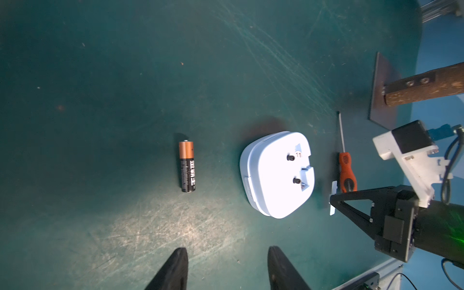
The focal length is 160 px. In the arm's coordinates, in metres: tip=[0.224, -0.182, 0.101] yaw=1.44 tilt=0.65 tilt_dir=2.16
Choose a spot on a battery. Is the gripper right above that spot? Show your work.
Battery: pixel (186, 167)
Where the gripper would land: (187, 202)
Offset right in the image: about -0.002 m
Offset up in the image: about 0.036 m
Image right, in the arm's axes = (cos(yaw), sin(yaw)) = (cos(1.44), sin(1.44)) = (0.130, 0.991)
Image up, in the arm's axes = (-sin(yaw), cos(yaw)) = (-0.991, 0.130)
Move = offset right * image right + offset up * image up = -0.002 * (0.130, 0.991) + 0.036 * (-0.991, 0.130) = (-0.036, 0.003) m
New position = tip + move = (0.224, -0.182) + (-0.036, 0.003) = (0.188, -0.179) m
Length of the move = sqrt((-0.036)^2 + 0.003^2) = 0.036 m
Lined up (within 0.02 m)? 0.036 >= 0.02, so no
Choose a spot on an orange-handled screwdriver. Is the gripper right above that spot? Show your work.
Orange-handled screwdriver: pixel (346, 173)
Where the gripper would land: (187, 202)
Offset right in the image: about 0.288 m
Offset up in the image: about 0.010 m
Image right, in the arm's axes = (cos(yaw), sin(yaw)) = (cos(1.44), sin(1.44)) = (0.130, 0.991)
Image up, in the arm's axes = (-sin(yaw), cos(yaw)) = (-0.991, 0.130)
Move = offset right * image right + offset up * image up = 0.288 * (0.130, 0.991) + 0.010 * (-0.991, 0.130) = (0.028, 0.287) m
New position = tip + move = (0.224, -0.182) + (0.028, 0.287) = (0.252, 0.105) m
Length of the move = sqrt(0.028^2 + 0.287^2) = 0.288 m
Lined up (within 0.02 m)? 0.288 >= 0.02, so no
